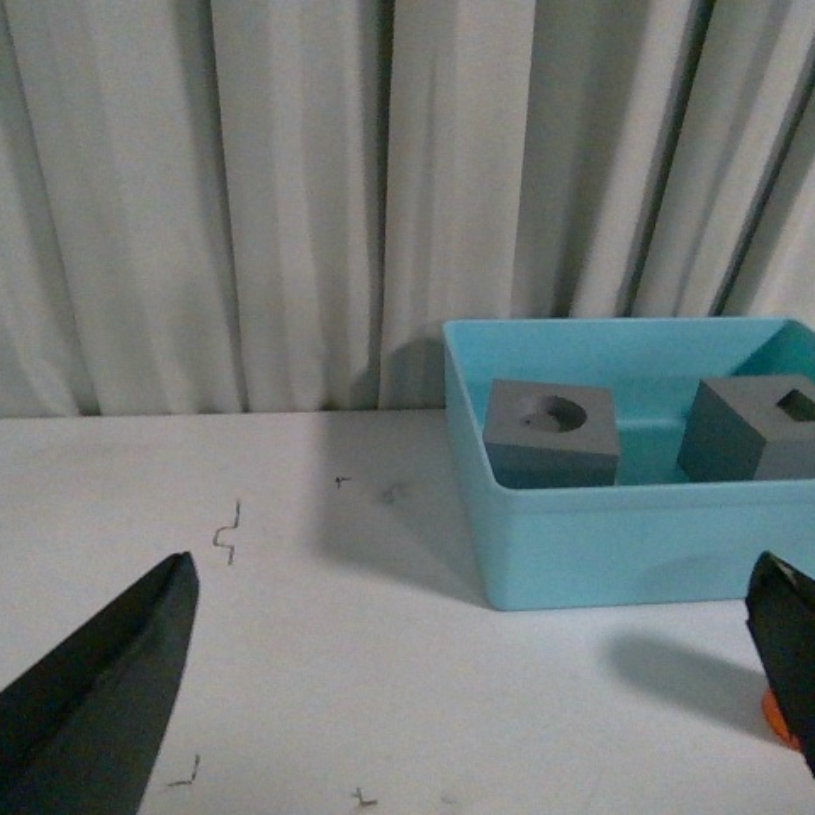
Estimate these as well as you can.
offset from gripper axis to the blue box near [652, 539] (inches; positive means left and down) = [-5.5, 7.4]
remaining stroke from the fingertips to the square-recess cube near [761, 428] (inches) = 12.6
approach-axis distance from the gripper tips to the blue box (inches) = 8.9
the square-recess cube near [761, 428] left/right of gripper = right
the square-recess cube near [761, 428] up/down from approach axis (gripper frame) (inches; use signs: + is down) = 6.6
